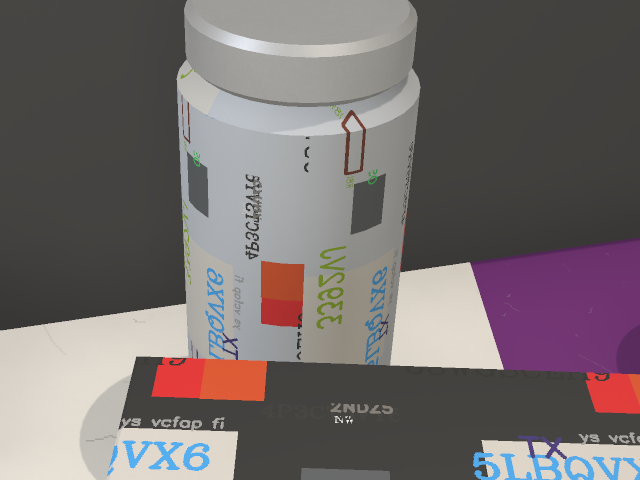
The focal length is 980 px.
I'd like the distance from the camera to the spot at pixel (147, 212). Use cm. No need to be exact. Use a full sentence.
Seen from the camera, the spot at pixel (147, 212) lies at a depth of 33 centimetres.
I need the actual distance from the spot at pixel (422, 121) to the jar at (295, 176), not the on-screen one. Use cm. No need to be exact. Use a full sentence.
A straight line from the spot at pixel (422, 121) to the jar at (295, 176) would be 12 centimetres long.
Depth to the spot at pixel (407, 455), please. Use cm. No need to be exact. Use a full sentence.
From the viewpoint of this photo, the spot at pixel (407, 455) is 20 centimetres away.
Can you tell how far the jar at (295, 176) is from the camera in cm? No need to be exact. Use a full sentence.
The jar at (295, 176) appears at a camera distance of 23 centimetres.
